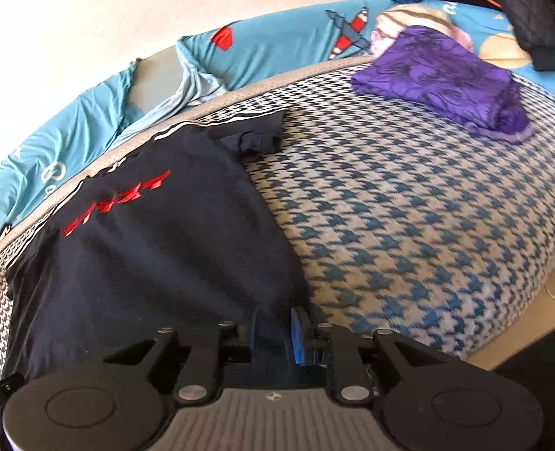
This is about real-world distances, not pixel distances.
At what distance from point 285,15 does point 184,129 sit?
0.370 m

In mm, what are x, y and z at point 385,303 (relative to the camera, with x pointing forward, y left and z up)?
(171, -73, -52)

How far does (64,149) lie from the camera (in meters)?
0.453

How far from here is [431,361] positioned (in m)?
0.065

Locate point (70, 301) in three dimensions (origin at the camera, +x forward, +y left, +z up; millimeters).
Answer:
(245, 241, -83)

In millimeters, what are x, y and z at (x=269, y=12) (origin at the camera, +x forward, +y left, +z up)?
(522, 17, 519)

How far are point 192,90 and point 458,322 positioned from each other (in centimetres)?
56.1

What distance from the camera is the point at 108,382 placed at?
0.050 metres

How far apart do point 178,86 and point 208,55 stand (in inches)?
3.58

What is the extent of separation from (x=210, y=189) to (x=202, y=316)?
15.5 centimetres

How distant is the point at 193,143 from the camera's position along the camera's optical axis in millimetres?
391

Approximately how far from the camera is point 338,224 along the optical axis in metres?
0.224

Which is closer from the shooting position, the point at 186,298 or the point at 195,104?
the point at 186,298

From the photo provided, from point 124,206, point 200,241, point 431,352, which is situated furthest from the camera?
point 124,206

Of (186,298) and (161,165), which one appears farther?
(161,165)

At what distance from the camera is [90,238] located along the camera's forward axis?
1.042 feet

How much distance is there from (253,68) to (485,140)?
0.463 meters

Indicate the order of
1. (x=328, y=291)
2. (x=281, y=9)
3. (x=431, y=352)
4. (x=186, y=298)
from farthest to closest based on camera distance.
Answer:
1. (x=281, y=9)
2. (x=186, y=298)
3. (x=328, y=291)
4. (x=431, y=352)

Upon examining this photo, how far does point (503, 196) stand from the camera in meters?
0.196

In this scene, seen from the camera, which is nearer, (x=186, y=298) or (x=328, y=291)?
(x=328, y=291)

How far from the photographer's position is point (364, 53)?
0.565m

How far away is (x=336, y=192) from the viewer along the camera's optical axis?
254 millimetres

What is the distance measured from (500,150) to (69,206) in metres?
0.658
